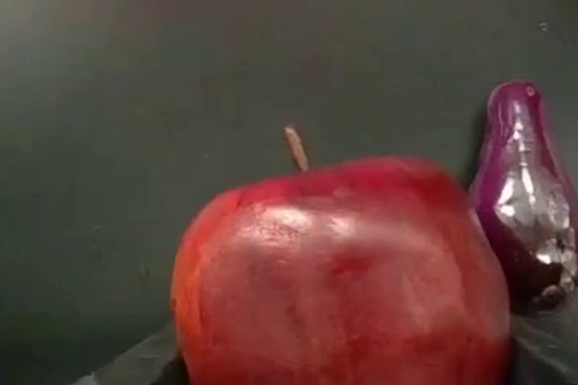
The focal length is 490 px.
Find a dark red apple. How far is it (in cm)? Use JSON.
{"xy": [341, 292], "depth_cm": 7.4}
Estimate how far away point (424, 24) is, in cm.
13.2
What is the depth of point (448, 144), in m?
0.131
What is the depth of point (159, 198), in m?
0.144
